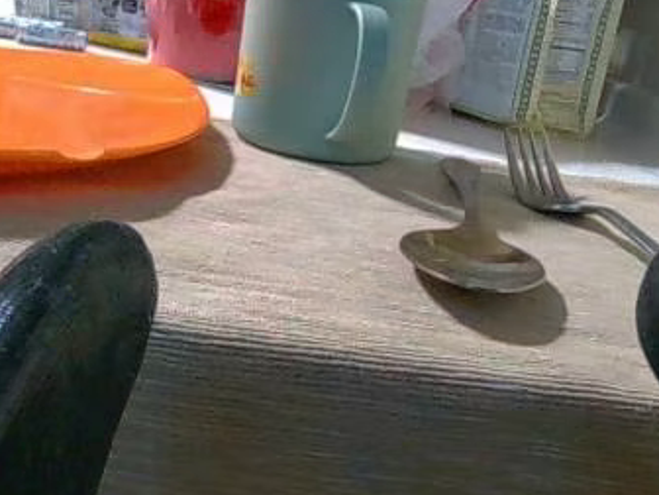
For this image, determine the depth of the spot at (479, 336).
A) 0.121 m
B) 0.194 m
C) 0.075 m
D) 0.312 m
B) 0.194 m
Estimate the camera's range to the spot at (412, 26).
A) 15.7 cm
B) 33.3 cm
B) 33.3 cm
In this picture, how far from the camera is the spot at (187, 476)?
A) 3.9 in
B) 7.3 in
B) 7.3 in
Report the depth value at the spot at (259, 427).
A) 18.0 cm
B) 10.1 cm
A) 18.0 cm
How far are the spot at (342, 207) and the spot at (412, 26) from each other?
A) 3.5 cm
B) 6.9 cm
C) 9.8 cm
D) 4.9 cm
C) 9.8 cm
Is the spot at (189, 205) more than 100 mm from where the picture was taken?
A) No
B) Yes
B) Yes
